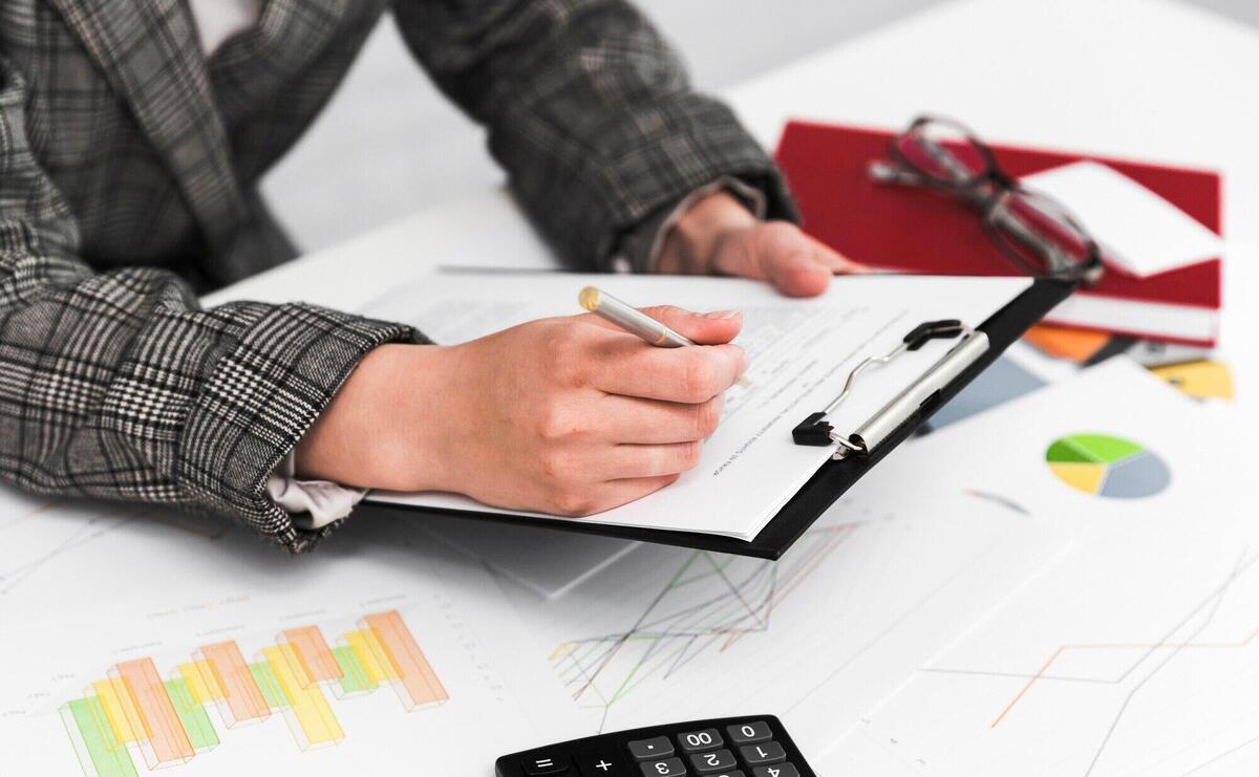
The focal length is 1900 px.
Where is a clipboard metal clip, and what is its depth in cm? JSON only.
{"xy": [905, 397], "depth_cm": 68.4}
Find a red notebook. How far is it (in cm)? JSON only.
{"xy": [968, 243], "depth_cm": 91.9}
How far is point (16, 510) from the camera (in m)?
0.751
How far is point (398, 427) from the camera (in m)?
0.715
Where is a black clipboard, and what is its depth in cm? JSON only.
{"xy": [826, 474], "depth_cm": 66.6}
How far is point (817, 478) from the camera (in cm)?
66.5
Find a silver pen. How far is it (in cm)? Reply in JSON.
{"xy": [635, 321], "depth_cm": 64.4}
